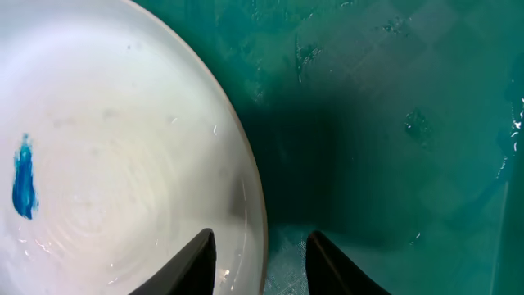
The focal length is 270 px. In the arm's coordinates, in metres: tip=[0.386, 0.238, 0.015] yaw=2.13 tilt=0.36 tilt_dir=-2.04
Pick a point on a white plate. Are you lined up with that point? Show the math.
White plate: pixel (113, 98)
Spot straight below the gripper: (265, 228)
Offset right in the picture ≈ -0.066 m
Offset up in the picture ≈ 0.053 m
Picture right, in the arm's axes = (cos(yaw), sin(yaw)) = (cos(2.13), sin(2.13)) = (-0.531, 0.848)
Picture up, in the arm's axes = (-sin(yaw), cos(yaw)) = (-0.848, -0.531)
Move = offset right × picture right + offset up × picture up = -0.066 × (-0.531, 0.848) + 0.053 × (-0.848, -0.531) = (-0.010, -0.084) m
Target = tip + move = (0.386, 0.238) + (-0.010, -0.084) = (0.376, 0.154) m
Length of the move = √((-0.010)² + (-0.084)²) = 0.085 m
Lined up (within 0.02 m)? 0.085 ≥ 0.02, so no
